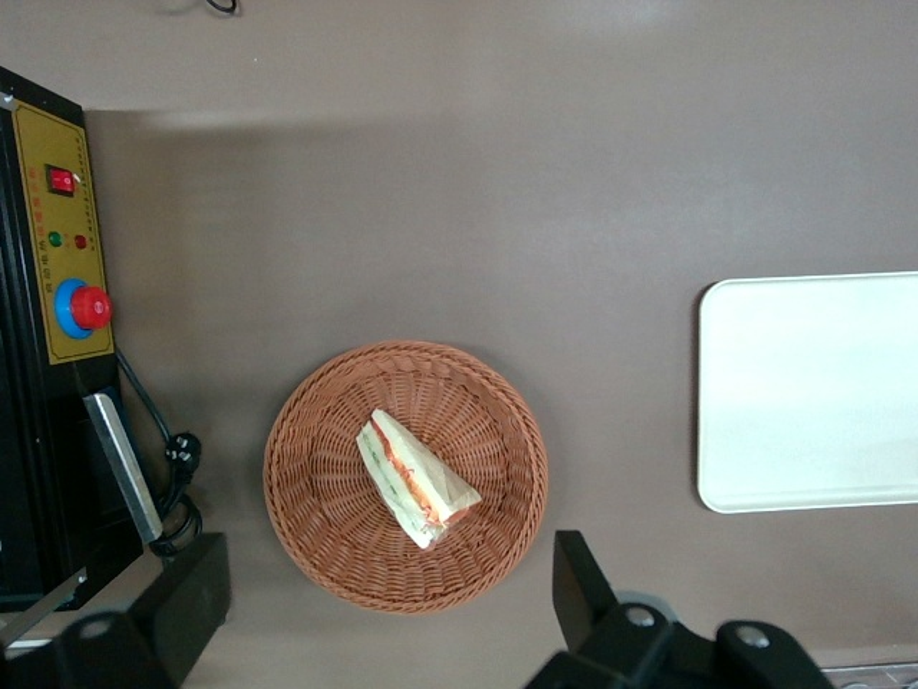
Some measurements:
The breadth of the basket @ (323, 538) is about 29.3 cm.
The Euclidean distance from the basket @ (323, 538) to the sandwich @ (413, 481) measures 15.9 cm.
